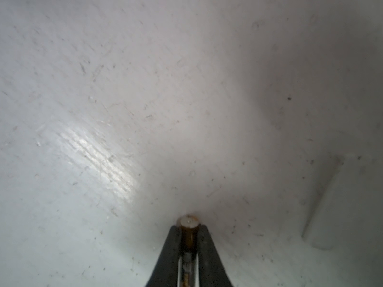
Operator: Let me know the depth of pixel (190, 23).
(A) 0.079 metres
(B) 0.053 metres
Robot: (A) 0.079 metres
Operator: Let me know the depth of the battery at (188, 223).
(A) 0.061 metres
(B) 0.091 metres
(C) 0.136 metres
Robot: (B) 0.091 metres
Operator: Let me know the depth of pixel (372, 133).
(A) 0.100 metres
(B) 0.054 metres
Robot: (A) 0.100 metres
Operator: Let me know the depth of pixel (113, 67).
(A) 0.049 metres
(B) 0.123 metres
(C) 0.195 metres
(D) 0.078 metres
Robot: (D) 0.078 metres
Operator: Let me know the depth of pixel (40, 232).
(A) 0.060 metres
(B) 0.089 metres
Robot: (B) 0.089 metres
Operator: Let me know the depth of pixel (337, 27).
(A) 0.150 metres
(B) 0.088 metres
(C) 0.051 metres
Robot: (B) 0.088 metres
